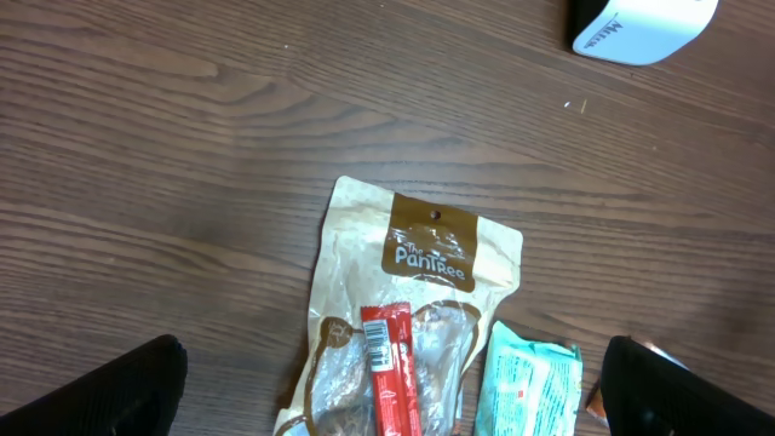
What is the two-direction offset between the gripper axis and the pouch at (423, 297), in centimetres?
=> Right: 2.3 centimetres / down: 9.4 centimetres
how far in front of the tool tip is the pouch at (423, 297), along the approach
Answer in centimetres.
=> 14.8 centimetres
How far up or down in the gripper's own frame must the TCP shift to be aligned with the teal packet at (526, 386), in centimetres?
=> Down: 16.6 centimetres
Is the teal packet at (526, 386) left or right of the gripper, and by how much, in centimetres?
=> Right: 10.1 centimetres
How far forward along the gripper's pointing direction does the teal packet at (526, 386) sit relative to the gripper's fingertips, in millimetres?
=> 134 millimetres
